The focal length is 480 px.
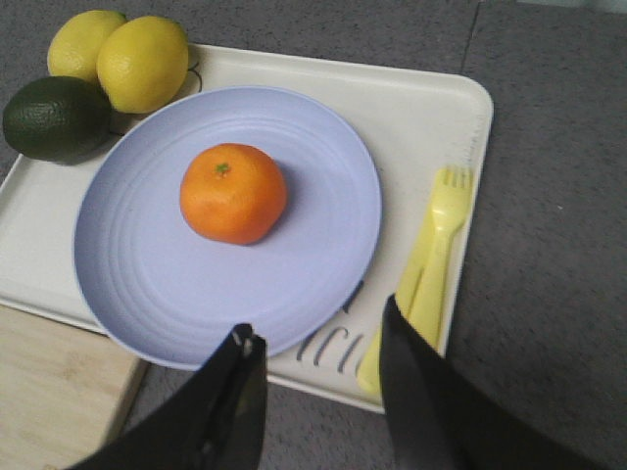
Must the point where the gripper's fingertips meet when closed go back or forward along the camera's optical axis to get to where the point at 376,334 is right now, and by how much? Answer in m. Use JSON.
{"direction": "forward", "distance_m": 0.200}

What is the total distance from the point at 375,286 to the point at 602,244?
15.4cm

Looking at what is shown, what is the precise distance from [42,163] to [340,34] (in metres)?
0.284

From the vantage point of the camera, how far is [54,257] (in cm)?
38.2

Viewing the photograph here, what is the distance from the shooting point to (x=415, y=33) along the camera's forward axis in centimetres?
42.2

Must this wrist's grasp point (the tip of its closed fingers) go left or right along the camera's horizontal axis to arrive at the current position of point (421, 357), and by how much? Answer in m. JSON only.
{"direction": "right", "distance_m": 0.018}

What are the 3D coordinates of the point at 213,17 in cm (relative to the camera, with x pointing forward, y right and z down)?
(46.7, -9.4, -19.8)

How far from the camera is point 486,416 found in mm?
73

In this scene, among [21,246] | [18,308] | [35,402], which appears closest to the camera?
[35,402]

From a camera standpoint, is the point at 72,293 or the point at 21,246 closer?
the point at 72,293

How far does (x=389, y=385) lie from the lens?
10.2cm

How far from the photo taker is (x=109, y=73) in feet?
1.228

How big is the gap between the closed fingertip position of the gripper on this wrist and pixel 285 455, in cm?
21.8

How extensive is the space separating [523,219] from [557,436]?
140 millimetres

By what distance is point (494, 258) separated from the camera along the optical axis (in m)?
0.334

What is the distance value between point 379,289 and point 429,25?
0.243 metres

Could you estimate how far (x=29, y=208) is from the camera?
1.327 ft

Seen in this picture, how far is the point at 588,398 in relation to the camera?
11.51 inches

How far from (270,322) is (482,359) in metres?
0.140

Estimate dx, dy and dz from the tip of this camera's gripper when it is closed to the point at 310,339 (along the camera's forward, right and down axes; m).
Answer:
(0.210, -0.003, 0.046)

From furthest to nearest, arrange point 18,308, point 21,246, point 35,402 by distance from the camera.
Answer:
1. point 21,246
2. point 18,308
3. point 35,402

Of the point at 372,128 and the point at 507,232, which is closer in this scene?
the point at 507,232

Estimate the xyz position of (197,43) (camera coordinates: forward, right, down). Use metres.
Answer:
(0.445, -0.104, -0.165)

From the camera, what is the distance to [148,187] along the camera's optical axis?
1.294 feet

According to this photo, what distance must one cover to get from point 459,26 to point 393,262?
0.735 ft

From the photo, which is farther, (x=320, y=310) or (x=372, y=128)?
(x=372, y=128)

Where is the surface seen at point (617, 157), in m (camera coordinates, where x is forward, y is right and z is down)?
(0.352, 0.222, -0.048)
